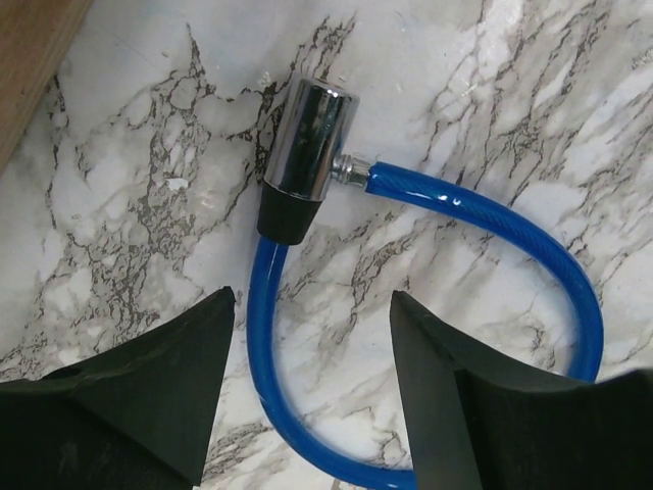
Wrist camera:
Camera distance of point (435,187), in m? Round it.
Roughly 0.15 m from the viewpoint.

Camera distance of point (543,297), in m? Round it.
Roughly 0.20 m from the viewpoint.

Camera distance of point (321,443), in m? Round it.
Roughly 0.24 m from the viewpoint.

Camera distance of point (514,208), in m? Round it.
Roughly 0.18 m from the viewpoint.

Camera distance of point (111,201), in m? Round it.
Roughly 0.17 m from the viewpoint.

